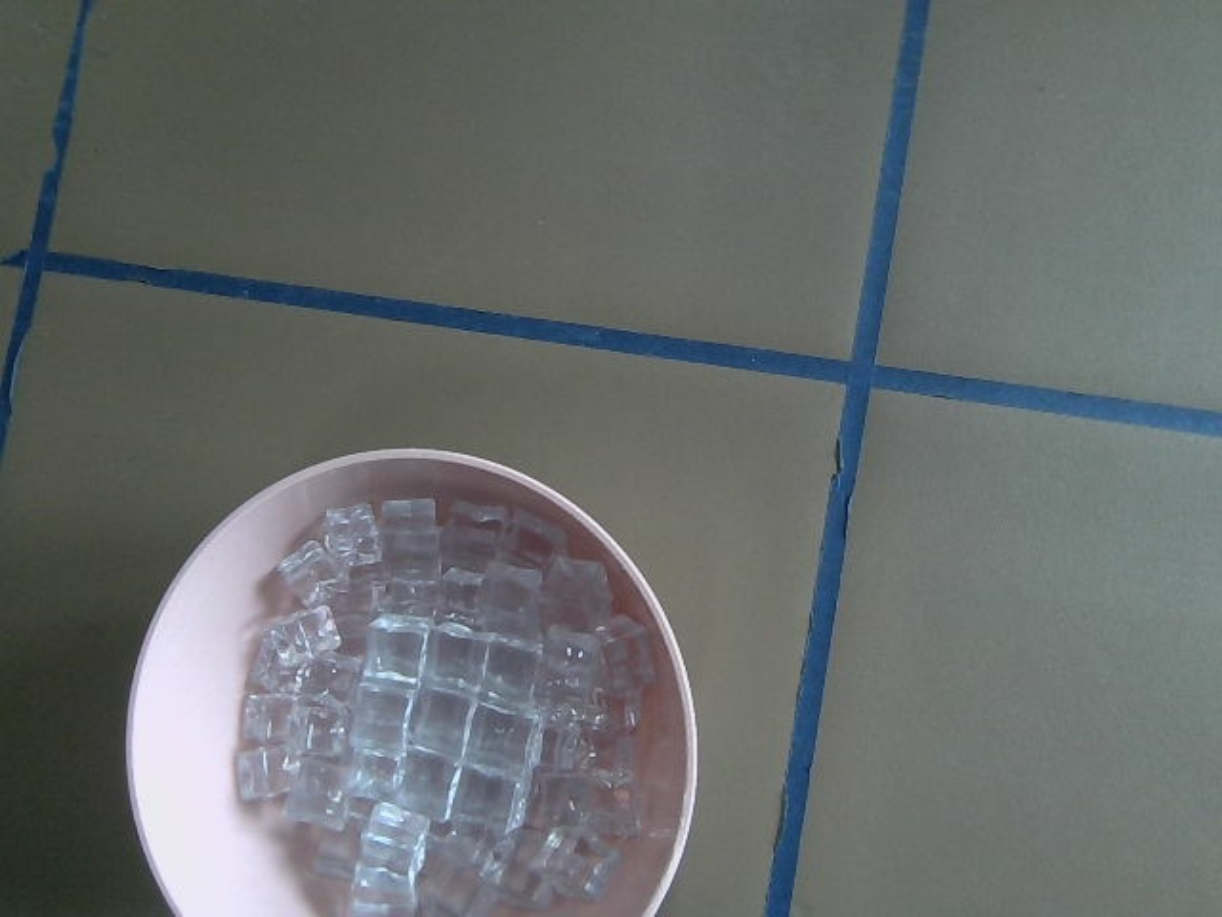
(1) Would you mind estimating how wide the ice at (x=264, y=768) is?
a. 9.3 cm
b. 1.2 cm
c. 2.3 cm
d. 4.7 cm
Solution: c. 2.3 cm
(2) Give me the depth of the ice at (x=264, y=768).
a. 35.5 cm
b. 76.4 cm
c. 16.5 cm
Solution: a. 35.5 cm
